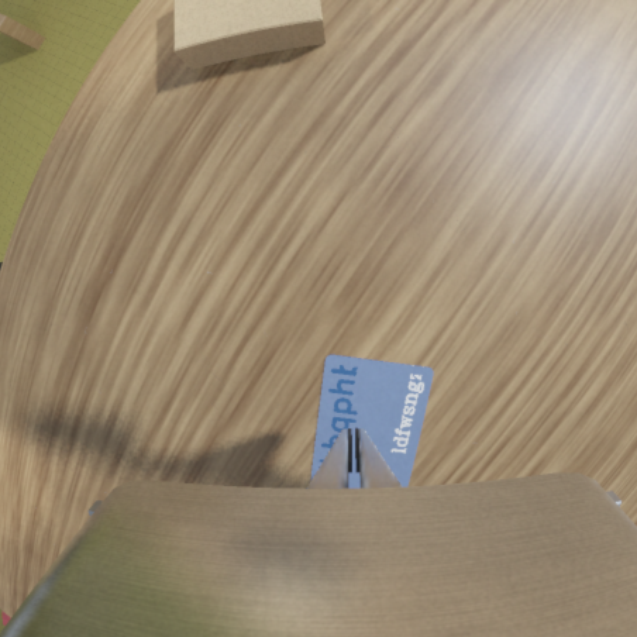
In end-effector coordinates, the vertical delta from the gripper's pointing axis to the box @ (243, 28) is 17 cm up.
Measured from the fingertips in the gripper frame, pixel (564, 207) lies 11 cm right, 9 cm up and 5 cm forward.
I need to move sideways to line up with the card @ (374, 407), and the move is 1 cm right.
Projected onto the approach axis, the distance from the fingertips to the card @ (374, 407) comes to 5 cm.
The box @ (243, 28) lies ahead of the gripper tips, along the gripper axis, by 3 cm.
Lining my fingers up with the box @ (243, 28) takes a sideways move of 5 cm left.
